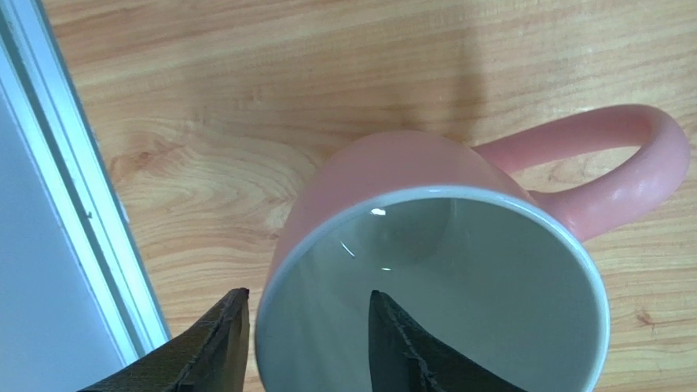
Q1. How far must I push the gripper forward so the fingertips line up with the pink ceramic mug in metres? Digits only.
A1. 0.059

Q2. Does the extended centerline of the gripper come within 0.02m of the pink ceramic mug?
A2. no

